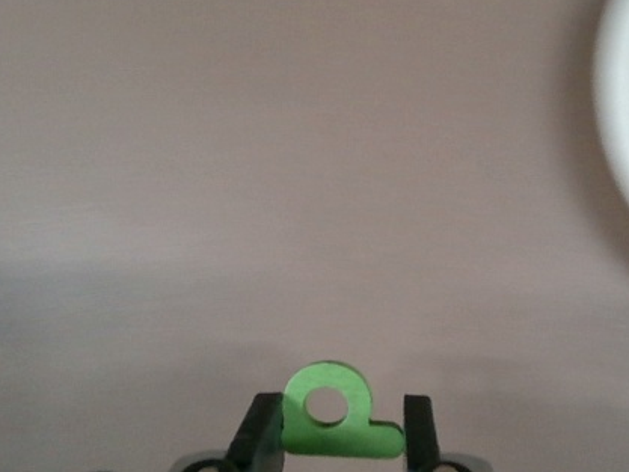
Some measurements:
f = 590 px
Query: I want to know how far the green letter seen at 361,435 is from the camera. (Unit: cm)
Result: 15
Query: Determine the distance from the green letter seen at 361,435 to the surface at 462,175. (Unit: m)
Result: 0.13
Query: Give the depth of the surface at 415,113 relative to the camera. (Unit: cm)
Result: 25
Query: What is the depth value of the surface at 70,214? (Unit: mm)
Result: 271
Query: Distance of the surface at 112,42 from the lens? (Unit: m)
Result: 0.28
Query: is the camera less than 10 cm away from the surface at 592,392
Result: No
